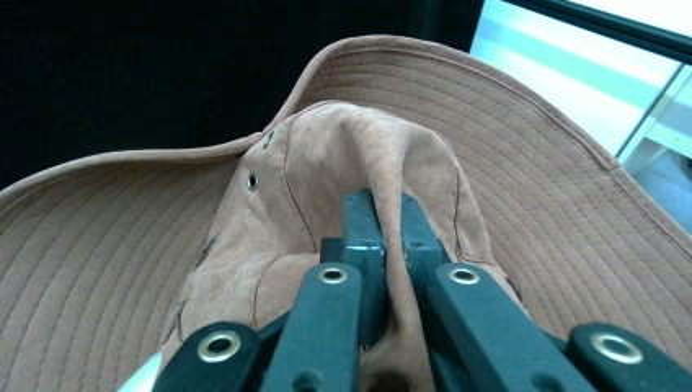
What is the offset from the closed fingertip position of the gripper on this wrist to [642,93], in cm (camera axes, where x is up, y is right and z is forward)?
(31.4, 88.7, 95.1)

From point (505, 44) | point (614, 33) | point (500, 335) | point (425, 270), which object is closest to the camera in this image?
point (500, 335)

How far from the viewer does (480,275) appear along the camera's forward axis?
0.073m

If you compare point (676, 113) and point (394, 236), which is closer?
point (394, 236)

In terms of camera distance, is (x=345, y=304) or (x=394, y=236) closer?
(x=345, y=304)

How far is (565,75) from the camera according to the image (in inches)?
46.17

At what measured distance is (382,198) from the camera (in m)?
0.095

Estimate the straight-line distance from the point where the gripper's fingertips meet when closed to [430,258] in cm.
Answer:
3.2

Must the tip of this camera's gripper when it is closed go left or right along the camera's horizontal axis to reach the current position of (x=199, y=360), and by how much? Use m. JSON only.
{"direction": "left", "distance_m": 0.032}

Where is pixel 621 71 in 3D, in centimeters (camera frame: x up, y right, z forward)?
(37.6, 83.2, 106.3)

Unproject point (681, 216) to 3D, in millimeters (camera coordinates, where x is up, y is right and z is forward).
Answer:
(-81, 1315, 1380)

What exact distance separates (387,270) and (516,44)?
138.6 centimetres

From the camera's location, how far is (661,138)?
44.16 inches

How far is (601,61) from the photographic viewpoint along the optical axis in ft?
3.547

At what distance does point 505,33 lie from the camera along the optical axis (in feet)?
4.022

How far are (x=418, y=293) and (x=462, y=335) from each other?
0.023 meters

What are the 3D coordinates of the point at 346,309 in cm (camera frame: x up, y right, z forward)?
(-2.1, 0.0, 6.4)

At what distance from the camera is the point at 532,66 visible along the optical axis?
122.7 centimetres

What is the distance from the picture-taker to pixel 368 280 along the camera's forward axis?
84mm

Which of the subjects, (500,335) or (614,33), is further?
(614,33)

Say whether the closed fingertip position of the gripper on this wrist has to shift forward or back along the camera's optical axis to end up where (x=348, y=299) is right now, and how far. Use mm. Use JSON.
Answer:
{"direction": "back", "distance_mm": 45}

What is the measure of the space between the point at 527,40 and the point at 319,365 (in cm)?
140.4

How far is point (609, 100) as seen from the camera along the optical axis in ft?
3.706

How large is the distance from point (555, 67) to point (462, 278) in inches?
54.00

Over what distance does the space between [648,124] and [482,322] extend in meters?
1.413

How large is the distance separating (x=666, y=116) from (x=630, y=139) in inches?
4.28

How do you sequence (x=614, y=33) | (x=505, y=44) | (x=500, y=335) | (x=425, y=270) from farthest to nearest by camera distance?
(x=505, y=44), (x=614, y=33), (x=425, y=270), (x=500, y=335)
